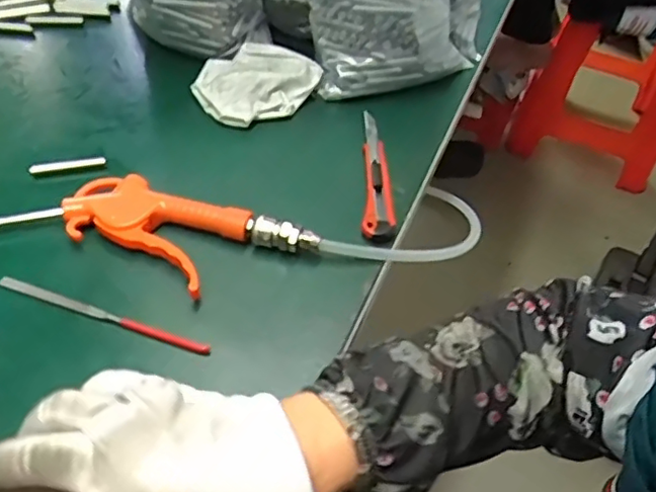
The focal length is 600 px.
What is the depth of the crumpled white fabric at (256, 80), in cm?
56.9
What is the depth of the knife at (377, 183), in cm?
50.7
